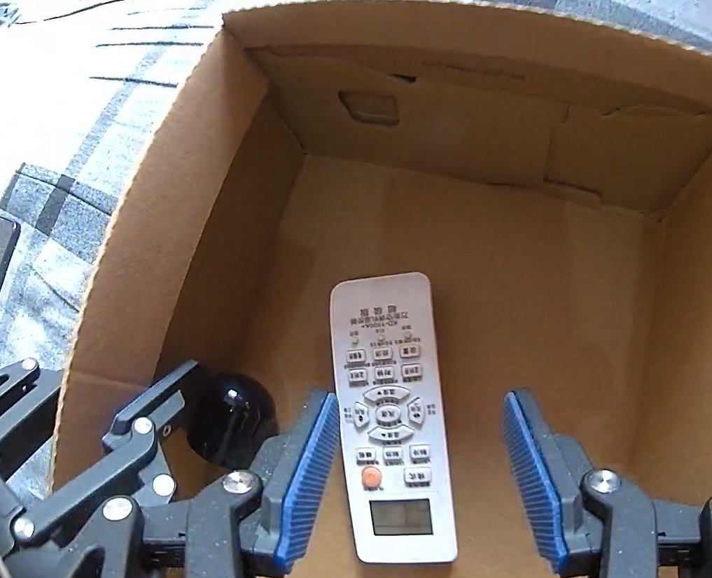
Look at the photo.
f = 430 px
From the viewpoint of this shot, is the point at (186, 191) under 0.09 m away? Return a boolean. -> False
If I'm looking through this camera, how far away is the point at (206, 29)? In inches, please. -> It's 13.2 in away.
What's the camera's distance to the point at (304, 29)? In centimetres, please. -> It's 14.7 cm away.
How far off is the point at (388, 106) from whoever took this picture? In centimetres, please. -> The point at (388, 106) sits about 18.3 cm away.
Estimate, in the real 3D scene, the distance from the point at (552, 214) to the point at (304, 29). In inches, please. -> The distance is about 5.8 in.
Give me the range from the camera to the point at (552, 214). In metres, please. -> The camera is 0.201 m from the point at (552, 214).
